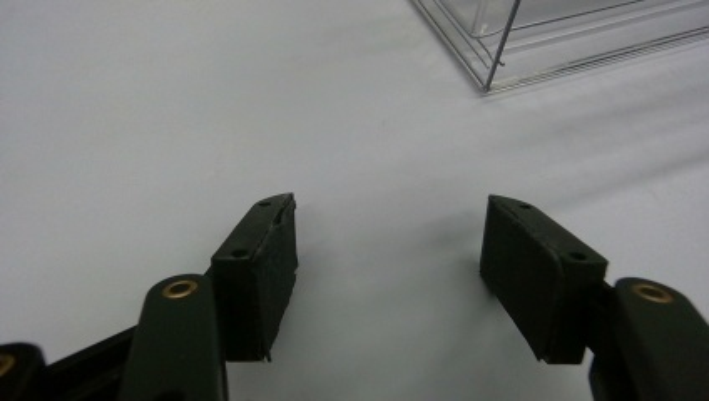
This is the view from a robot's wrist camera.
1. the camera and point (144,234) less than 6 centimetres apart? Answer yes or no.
No
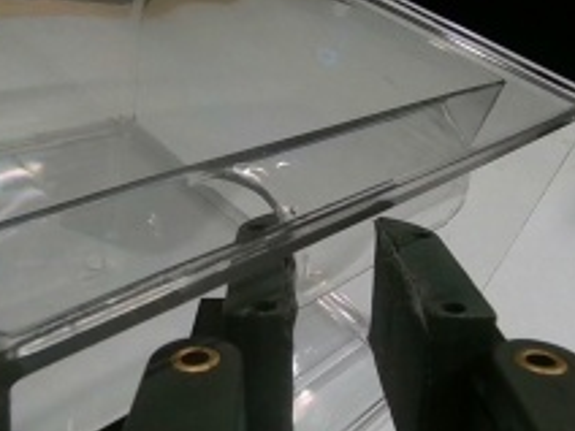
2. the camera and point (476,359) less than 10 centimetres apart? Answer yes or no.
Yes
